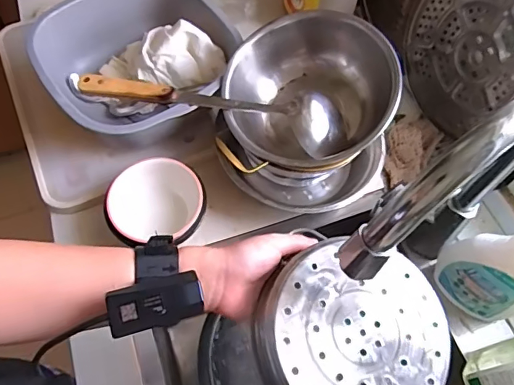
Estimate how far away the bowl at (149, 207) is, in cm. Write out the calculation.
Endpoints: (104, 201), (206, 201)
Physical span ≈ 13.2 cm
Span in the image = 206 − 104 = 102 px
Focal length ≈ 470 px
Depth = focal length × physical span / span in the image = 470 × 13.2 / 102 = 60.8 cm
